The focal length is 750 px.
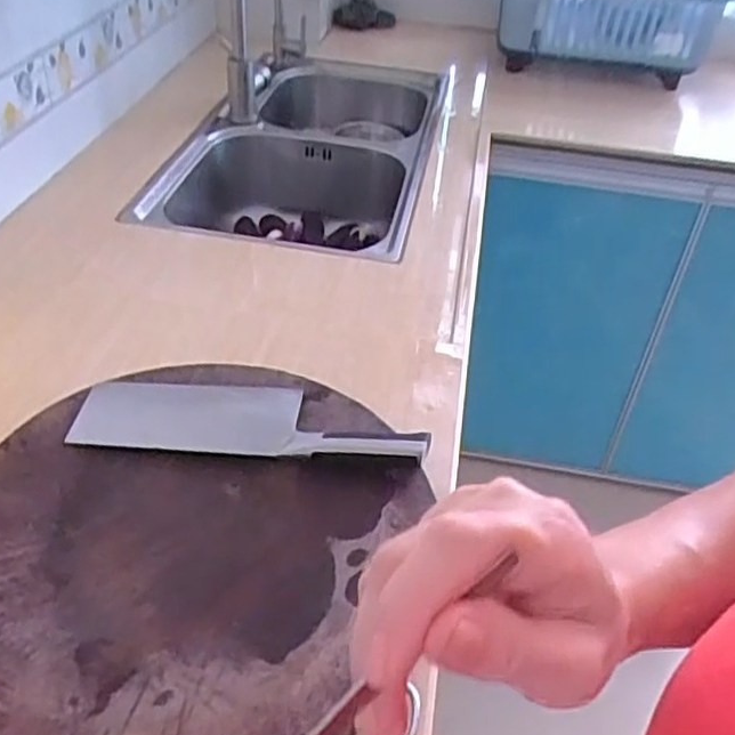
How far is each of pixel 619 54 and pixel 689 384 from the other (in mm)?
659

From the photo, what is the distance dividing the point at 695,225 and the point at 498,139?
36.4 centimetres

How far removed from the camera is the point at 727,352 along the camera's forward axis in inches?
57.71

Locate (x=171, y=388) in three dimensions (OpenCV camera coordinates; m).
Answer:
(-0.172, 0.019, 0.659)

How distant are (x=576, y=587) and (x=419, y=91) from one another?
1344 mm

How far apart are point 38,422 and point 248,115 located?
2.523 ft

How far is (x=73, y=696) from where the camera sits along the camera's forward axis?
17.95 inches

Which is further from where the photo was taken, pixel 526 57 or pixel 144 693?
pixel 526 57

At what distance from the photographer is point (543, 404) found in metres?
1.537

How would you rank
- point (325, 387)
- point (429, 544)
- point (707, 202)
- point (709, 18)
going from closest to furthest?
point (429, 544) → point (325, 387) → point (707, 202) → point (709, 18)

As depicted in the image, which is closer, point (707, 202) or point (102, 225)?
point (102, 225)

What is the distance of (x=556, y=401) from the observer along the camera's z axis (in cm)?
153.4

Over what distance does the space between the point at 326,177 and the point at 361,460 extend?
0.804 metres

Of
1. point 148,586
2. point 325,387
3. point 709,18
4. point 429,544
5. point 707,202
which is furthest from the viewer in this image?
point 709,18

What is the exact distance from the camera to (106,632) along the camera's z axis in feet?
1.604

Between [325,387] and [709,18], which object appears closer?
[325,387]

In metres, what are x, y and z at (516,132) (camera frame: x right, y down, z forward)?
(0.254, -0.400, 1.267)

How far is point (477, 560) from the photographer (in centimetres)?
20.5

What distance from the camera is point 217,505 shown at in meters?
0.576

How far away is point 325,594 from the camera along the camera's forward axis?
1.701 ft

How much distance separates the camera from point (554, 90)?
1.344 metres

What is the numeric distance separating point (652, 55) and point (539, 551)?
1.342 metres

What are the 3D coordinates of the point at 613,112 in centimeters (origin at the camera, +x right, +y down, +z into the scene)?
(43.8, -45.4, 132.2)
